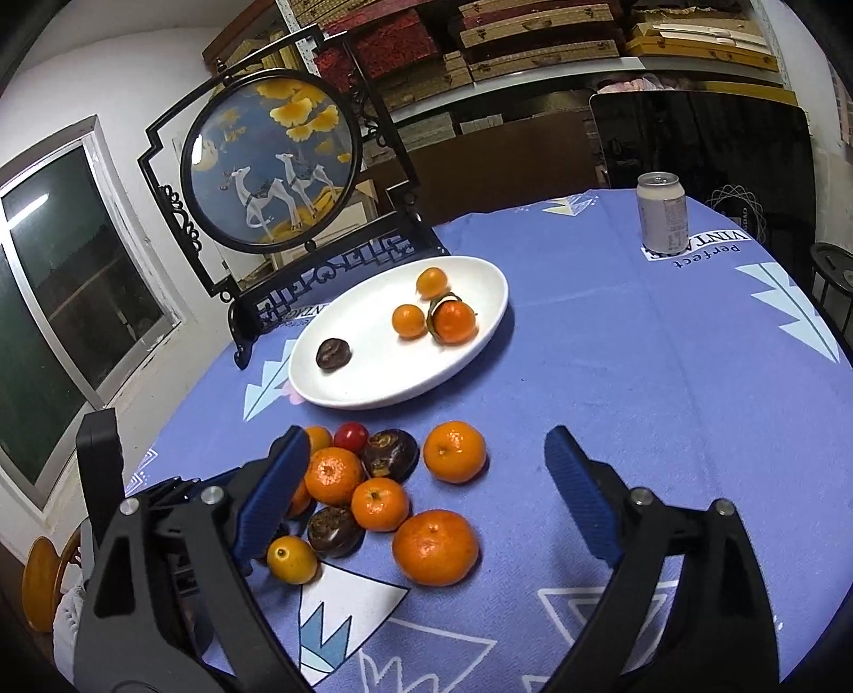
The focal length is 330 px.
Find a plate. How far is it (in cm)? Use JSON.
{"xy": [389, 369], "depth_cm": 32.3}
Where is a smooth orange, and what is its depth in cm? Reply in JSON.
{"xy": [436, 549], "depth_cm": 13.8}
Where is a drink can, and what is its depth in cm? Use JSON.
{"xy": [661, 198], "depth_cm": 26.6}
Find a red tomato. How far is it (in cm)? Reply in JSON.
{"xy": [351, 436], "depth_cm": 24.3}
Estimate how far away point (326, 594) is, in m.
0.16
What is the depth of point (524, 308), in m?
0.33
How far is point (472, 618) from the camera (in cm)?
12.8
